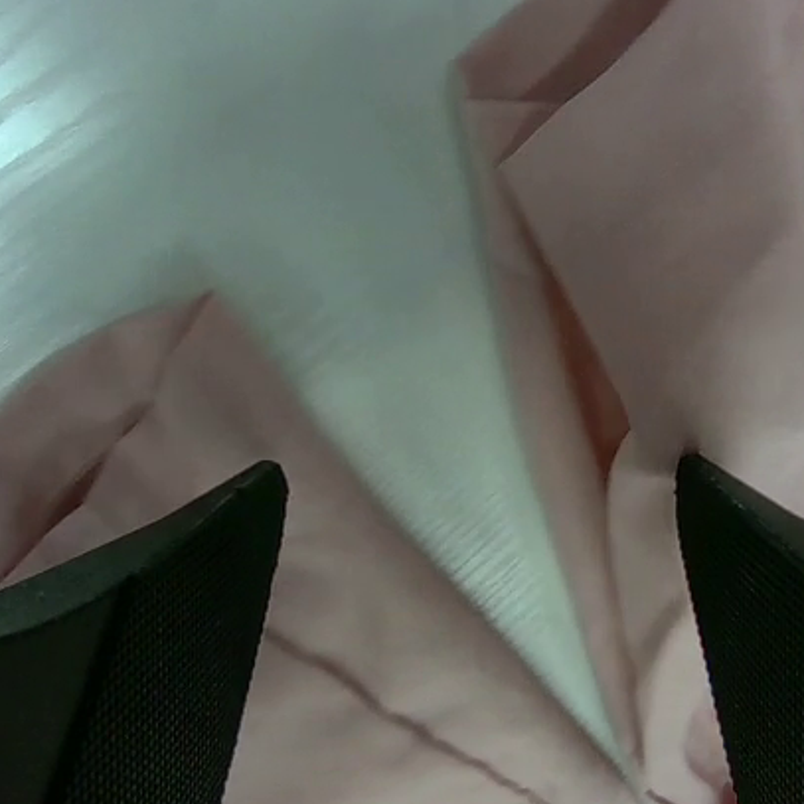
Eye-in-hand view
Does aligning the hand with the fabric at (x=735, y=123) involve moving right? (yes/no)
Yes
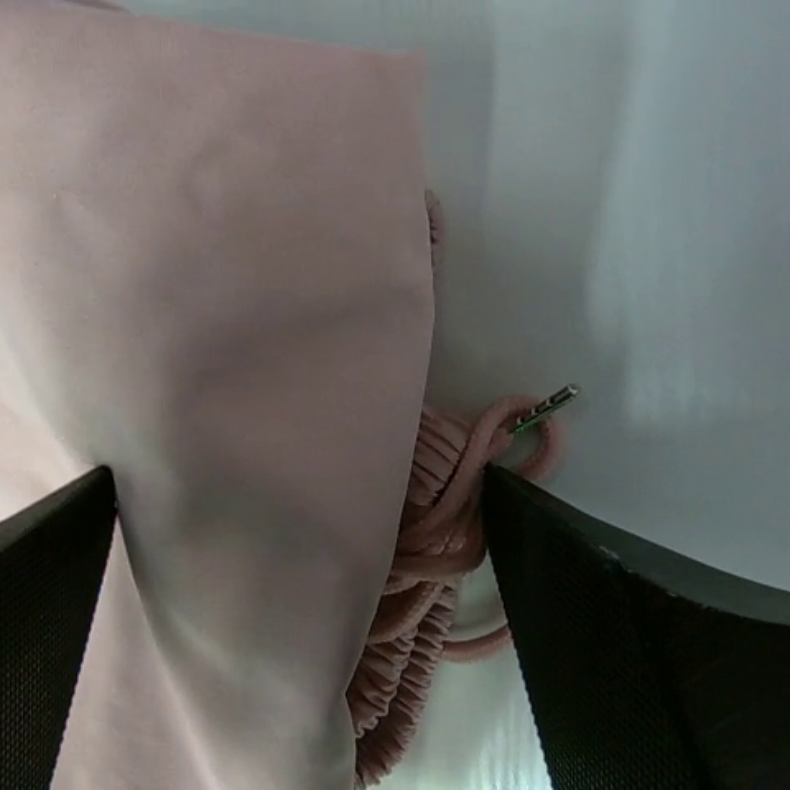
Does aligning the hand with the fabric at (x=134, y=254) involve moving right? (yes/no)
No
